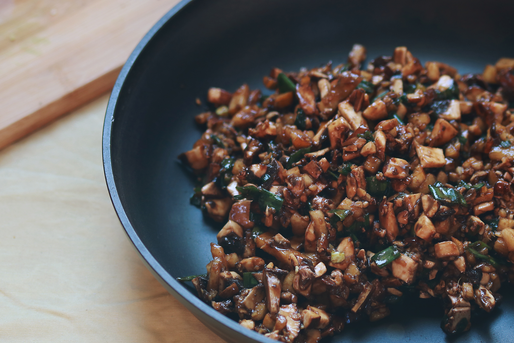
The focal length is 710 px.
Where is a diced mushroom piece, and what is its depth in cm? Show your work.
Location: (338, 93)
Opposite edges: (320, 115), (354, 73)
Size in the image = √((354 − 320)² + (115 − 73)²) = 54 px
Actual size ≈ 2.5 cm
Distance from the camera = focal length × actual size / size in the image = 710 × 2.5 / 54 = 32.9 cm
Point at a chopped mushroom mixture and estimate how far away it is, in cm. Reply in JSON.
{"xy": [382, 190], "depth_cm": 30.3}
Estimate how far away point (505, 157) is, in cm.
30.7
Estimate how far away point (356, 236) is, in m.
0.30
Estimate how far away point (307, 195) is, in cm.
30.3
